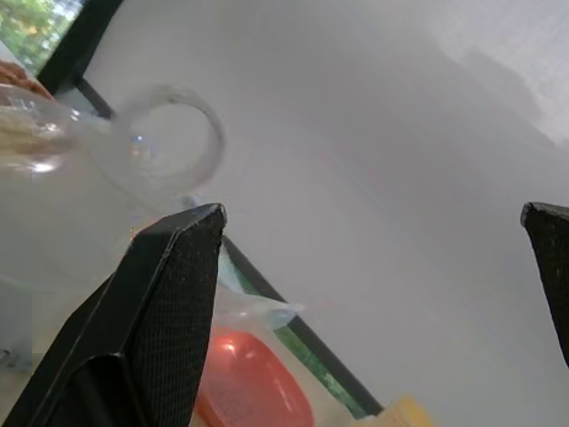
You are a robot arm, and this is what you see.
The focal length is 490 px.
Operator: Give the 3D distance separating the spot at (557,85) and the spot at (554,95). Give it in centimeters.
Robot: 1.2 centimetres.
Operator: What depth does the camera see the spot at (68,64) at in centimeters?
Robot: 91.1 centimetres.
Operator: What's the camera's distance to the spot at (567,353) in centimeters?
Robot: 8.6 centimetres.
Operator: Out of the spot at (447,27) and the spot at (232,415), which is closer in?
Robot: The spot at (232,415).
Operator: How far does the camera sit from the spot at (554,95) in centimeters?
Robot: 59.9 centimetres.
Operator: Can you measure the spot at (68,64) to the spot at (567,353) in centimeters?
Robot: 98.8 centimetres.
